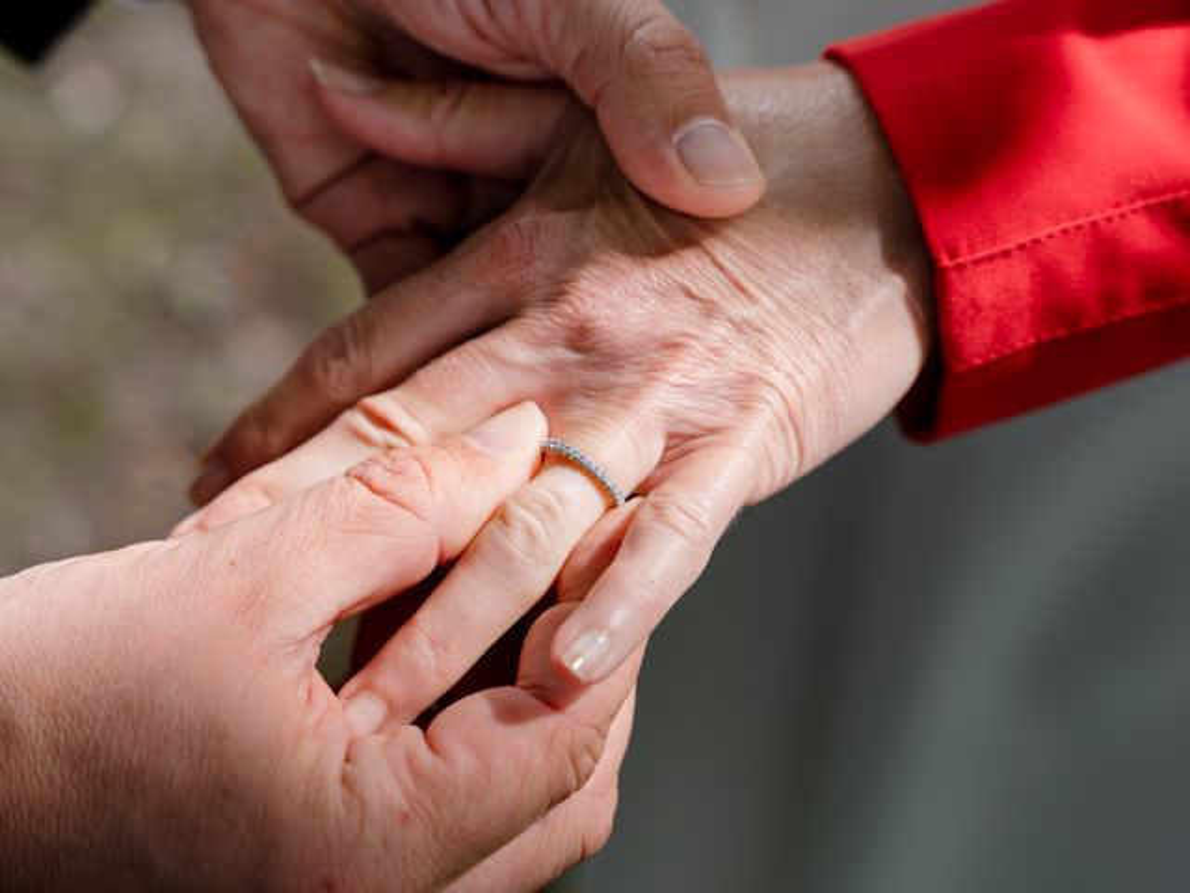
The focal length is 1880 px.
A ruler laid along the eternity band ring near x=586, y=467 would read about 2 cm.
